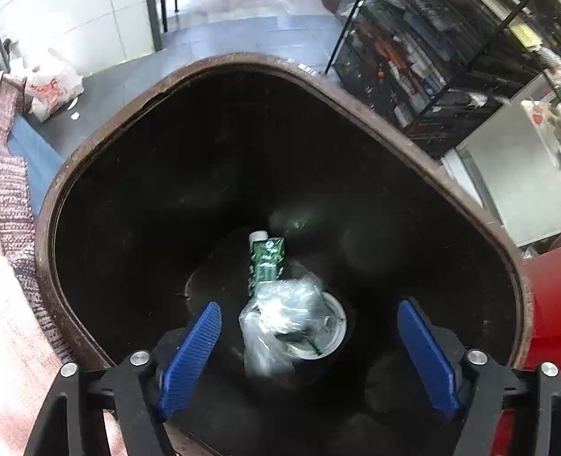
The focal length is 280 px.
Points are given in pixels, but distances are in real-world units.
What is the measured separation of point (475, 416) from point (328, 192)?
0.742 feet

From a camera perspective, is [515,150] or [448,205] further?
[515,150]

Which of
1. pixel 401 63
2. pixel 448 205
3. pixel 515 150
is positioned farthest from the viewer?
pixel 515 150

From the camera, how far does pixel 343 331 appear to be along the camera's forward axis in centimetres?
35.4

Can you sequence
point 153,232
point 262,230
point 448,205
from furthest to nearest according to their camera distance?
point 262,230
point 153,232
point 448,205

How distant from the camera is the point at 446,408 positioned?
55mm

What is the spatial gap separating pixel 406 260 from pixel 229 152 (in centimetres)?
19.4

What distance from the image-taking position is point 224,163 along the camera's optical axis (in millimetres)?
256

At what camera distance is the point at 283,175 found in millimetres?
278

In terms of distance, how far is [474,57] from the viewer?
40.7 centimetres

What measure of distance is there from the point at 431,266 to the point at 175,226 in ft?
0.825

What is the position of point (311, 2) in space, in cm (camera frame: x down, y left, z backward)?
(-158.1, -16.3, -145.7)

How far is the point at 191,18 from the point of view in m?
1.246

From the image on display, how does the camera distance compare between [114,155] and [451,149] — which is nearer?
[114,155]

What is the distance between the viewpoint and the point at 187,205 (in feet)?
0.880

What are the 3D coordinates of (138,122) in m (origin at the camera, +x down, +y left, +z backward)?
(-0.065, 0.090, -0.147)

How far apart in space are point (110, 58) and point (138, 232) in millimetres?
1192

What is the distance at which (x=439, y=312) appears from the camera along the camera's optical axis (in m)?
0.228

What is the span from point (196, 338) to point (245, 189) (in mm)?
252

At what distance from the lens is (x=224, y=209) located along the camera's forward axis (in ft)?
1.146

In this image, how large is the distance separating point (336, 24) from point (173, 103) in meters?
1.619

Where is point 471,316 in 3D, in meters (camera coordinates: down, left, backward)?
(0.076, -0.160, -0.186)
